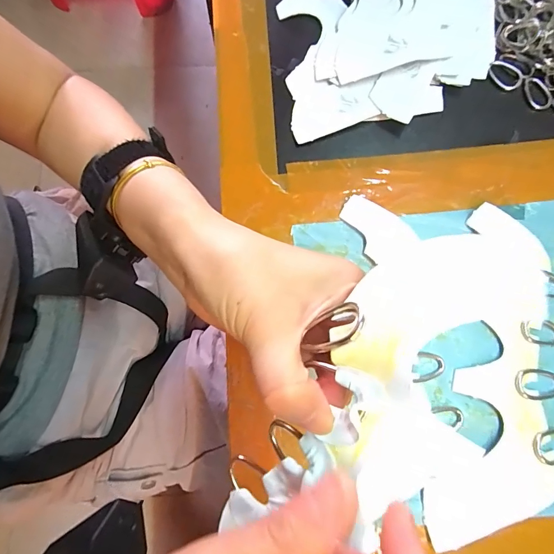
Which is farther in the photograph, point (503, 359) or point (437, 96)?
point (437, 96)

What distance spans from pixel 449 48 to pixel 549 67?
0.085m

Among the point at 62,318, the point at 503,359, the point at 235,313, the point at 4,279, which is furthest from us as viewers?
the point at 62,318

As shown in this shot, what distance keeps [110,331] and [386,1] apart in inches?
15.02

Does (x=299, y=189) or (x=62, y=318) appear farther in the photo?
(x=62, y=318)

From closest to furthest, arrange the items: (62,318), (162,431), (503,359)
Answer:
(503,359) → (62,318) → (162,431)

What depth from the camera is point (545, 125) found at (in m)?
0.307

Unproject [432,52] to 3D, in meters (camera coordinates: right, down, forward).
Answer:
(0.122, -0.177, 0.293)

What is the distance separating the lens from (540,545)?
0.816 feet

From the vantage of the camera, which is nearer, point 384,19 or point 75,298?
point 384,19

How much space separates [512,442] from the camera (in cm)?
25.4

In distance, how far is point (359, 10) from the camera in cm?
30.6

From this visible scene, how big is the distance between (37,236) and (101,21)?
1144mm

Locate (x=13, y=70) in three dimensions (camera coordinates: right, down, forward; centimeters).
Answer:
(-17.0, -13.3, 23.4)

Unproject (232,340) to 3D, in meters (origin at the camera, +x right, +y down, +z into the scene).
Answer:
(-0.031, 0.044, 0.266)

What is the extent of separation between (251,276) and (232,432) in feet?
0.441

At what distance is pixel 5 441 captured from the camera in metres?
0.335

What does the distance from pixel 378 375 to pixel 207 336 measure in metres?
0.285

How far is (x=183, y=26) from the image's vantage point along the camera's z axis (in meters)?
1.179

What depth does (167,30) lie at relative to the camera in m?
1.178

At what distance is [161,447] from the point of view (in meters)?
0.375

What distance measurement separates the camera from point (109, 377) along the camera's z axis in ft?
1.228

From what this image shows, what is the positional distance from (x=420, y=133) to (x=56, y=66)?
0.280m
